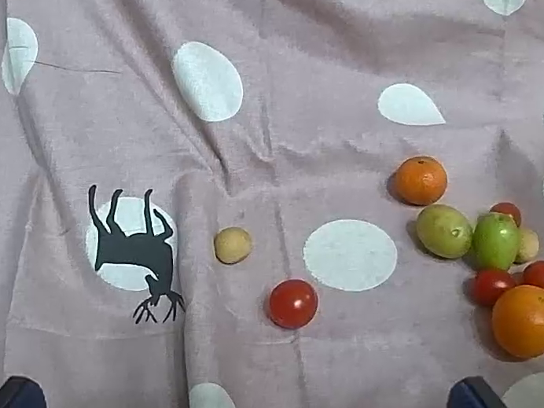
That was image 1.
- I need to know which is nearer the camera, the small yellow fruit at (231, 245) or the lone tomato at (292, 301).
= lone tomato
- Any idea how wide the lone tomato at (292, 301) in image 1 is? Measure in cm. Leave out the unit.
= 3.2
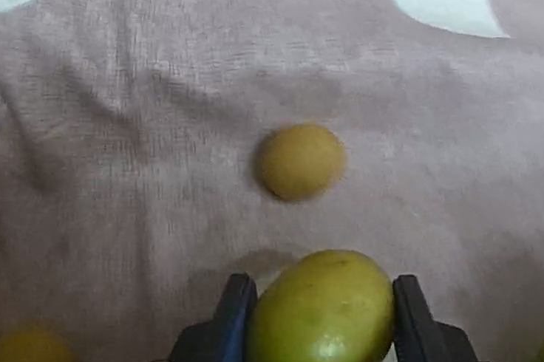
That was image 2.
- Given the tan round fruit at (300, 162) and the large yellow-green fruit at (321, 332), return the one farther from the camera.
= tan round fruit
